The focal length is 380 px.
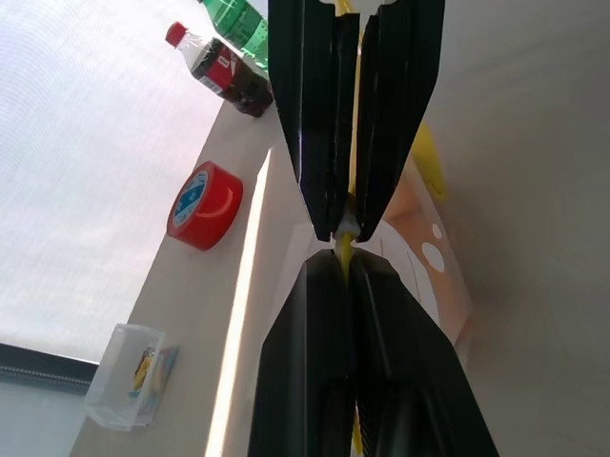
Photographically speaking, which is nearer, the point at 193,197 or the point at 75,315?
the point at 193,197

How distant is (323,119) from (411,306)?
4.1cm

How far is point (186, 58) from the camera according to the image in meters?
0.499

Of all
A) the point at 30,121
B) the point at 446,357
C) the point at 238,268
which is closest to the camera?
the point at 446,357

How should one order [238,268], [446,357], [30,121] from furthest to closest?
[30,121] → [238,268] → [446,357]

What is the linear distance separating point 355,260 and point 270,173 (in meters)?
0.381

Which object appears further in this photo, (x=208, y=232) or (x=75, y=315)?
(x=75, y=315)

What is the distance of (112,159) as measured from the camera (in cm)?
75.9

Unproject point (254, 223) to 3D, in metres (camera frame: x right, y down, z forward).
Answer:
(-0.055, -0.009, 0.422)

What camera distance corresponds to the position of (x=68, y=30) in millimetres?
731

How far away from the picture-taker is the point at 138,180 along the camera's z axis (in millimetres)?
788

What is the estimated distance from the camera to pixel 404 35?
7.5cm

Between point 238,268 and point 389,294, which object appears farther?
point 238,268

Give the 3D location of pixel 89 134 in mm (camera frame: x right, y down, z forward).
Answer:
(-423, -191, 739)

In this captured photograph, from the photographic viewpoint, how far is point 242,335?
342 mm

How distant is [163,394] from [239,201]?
23.4 centimetres

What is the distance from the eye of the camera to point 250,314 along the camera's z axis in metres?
0.347

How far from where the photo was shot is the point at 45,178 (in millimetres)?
697

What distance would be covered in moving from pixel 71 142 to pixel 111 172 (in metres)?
0.088

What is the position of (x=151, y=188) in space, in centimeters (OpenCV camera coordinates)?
(-32.5, -9.1, 80.2)

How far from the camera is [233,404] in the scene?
0.308 meters

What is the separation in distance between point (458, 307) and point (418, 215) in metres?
0.050

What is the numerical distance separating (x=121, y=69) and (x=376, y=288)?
881 millimetres
